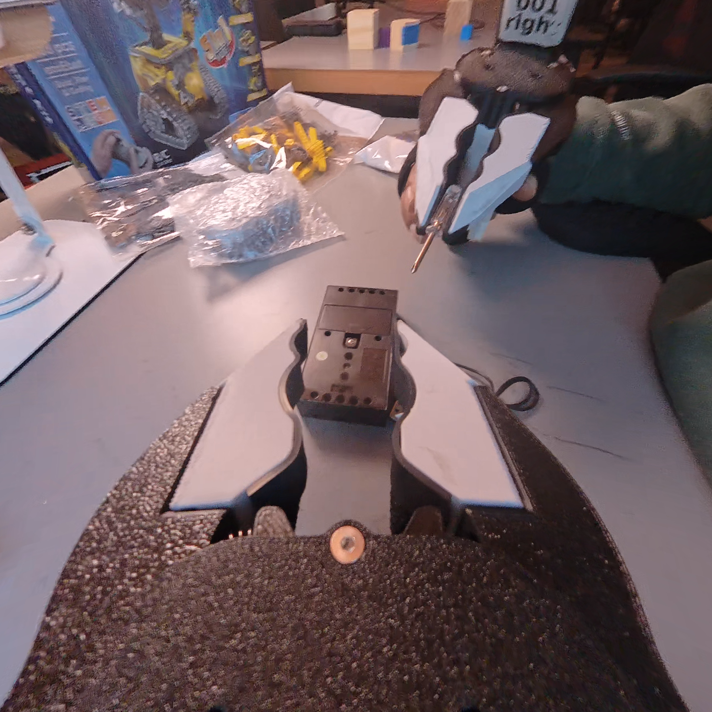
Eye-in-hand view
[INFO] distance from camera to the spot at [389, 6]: 39.6 in
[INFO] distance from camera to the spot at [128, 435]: 7.6 in
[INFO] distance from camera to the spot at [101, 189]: 13.8 in
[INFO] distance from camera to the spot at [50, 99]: 12.7 in
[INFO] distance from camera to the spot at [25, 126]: 61.4 in
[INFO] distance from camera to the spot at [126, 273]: 11.6 in
